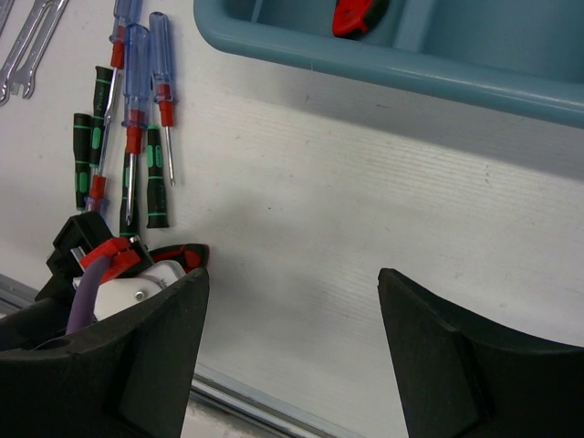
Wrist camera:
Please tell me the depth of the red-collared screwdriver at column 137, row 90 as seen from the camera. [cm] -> 33.3 centimetres.
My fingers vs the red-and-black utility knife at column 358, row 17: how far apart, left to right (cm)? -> Right 4.9 centimetres.
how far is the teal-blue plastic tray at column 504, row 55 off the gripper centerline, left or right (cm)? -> Right 15.1 centimetres.
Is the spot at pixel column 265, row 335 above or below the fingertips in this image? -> Below.
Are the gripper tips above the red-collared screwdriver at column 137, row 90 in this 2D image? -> No.
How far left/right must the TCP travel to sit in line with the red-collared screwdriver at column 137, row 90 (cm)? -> Left 14.5 centimetres.
